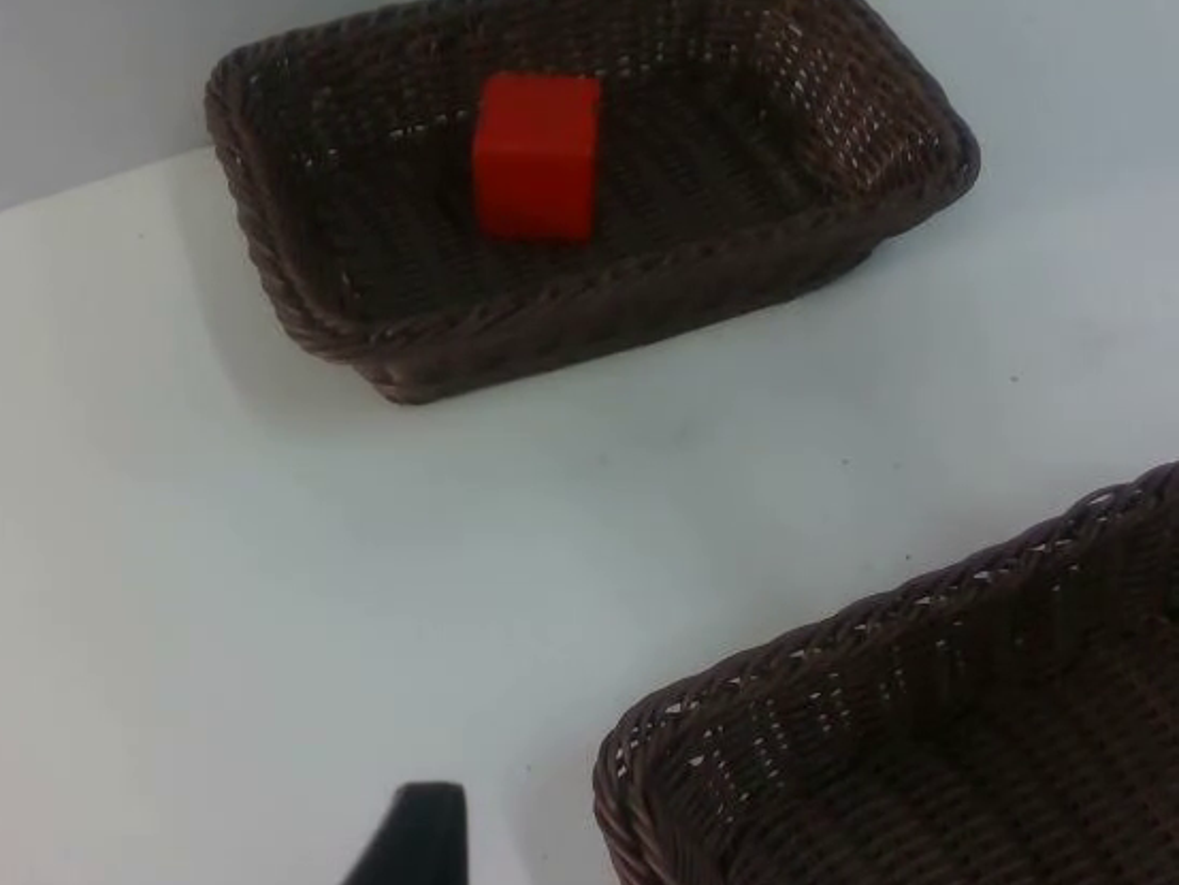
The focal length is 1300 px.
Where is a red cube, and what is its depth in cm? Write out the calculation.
Position in the image: (534, 154)
Opposite edges: (530, 240), (538, 76)
Apparent span = √((538 − 530)² + (240 − 76)²) = 164 px
True span ≈ 6.8 cm
Distance from the camera = focal length × true span / apparent span = 1300 × 6.8 / 164 = 53.9 cm
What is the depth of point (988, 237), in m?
0.602
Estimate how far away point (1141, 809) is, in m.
0.440
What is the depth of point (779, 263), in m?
0.536
